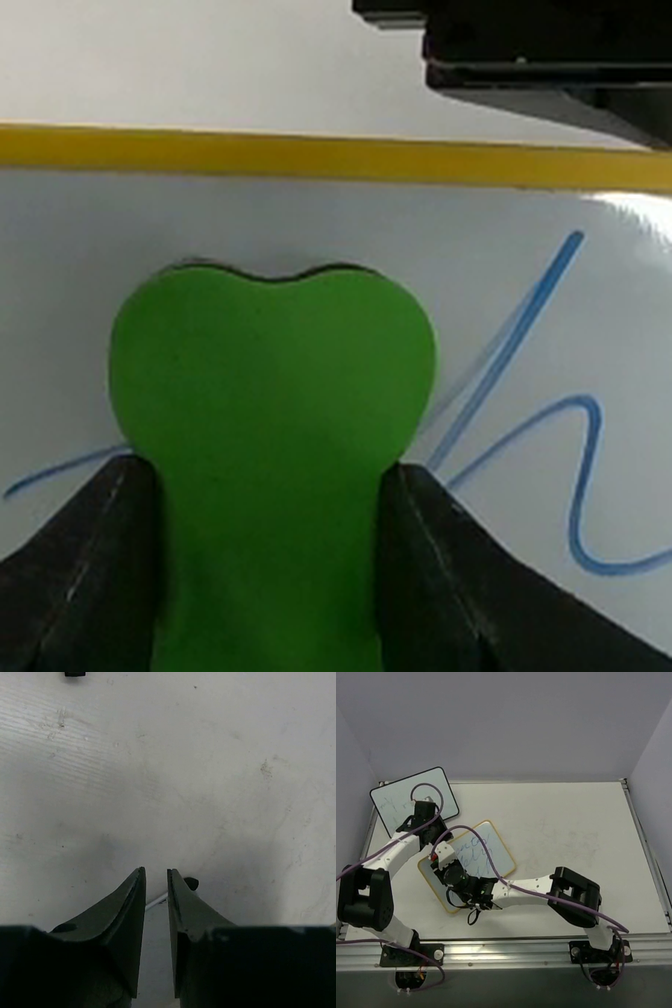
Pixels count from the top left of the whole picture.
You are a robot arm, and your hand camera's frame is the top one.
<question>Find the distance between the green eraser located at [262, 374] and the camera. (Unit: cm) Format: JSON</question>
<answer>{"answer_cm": 13.6}</answer>
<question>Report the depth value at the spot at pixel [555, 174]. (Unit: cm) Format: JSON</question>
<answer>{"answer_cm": 15.2}</answer>
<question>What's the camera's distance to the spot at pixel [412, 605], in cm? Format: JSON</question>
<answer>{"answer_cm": 11.4}</answer>
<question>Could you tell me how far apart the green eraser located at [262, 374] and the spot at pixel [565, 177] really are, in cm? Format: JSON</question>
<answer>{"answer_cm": 4.8}</answer>
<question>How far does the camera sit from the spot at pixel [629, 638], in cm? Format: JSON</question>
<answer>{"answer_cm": 8.9}</answer>
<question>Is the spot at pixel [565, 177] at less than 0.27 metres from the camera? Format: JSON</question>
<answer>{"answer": true}</answer>
